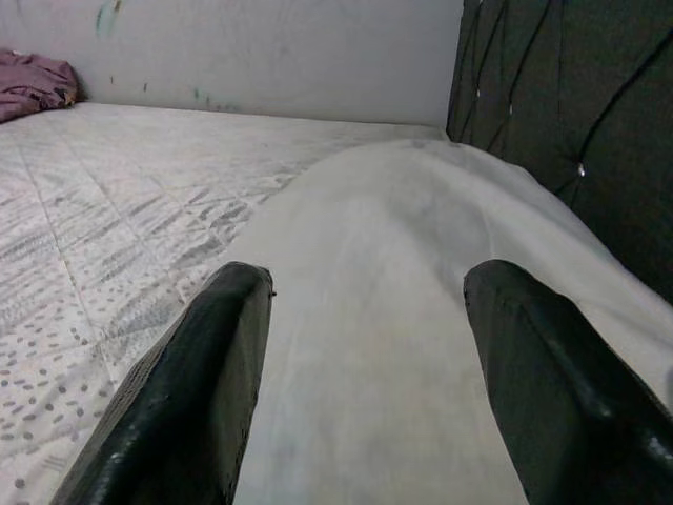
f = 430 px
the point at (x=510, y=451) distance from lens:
8.1 cm
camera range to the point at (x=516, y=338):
7.7 cm
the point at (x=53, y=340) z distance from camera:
40.6 cm
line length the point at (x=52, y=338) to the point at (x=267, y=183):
48.8 cm
